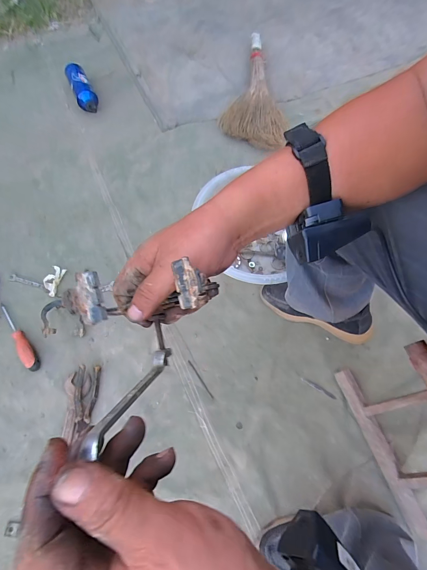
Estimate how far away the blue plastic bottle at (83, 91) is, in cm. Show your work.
Edge pixels: (69, 63), (94, 113)
True size parallel to the image plane ≈ 20.3 cm
Size in the image = √((94 − 69)² + (113 − 63)²) = 56 px
Focal length ≈ 300 px
Depth = focal length × true size ÷ size in the image = 300 × 20.3 ÷ 56 = 108.8 cm
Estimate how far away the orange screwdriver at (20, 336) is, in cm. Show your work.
Edge pixels: (1, 304), (37, 370)
True size parallel to the image plane ≈ 18.0 cm
Size in the image = √((37 − 1)² + (370 − 304)²) = 75 px
Depth = focal length × true size ÷ size in the image = 300 × 18.0 ÷ 75 = 72.0 cm
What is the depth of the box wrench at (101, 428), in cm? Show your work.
Edge pixels: (165, 349), (83, 460)
True size parallel to the image plane ≈ 9.7 cm
Size in the image = √((165 − 83)² + (460 − 349)²) = 138 px
Depth = focal length × true size ÷ size in the image = 300 × 9.7 ÷ 138 = 21.1 cm
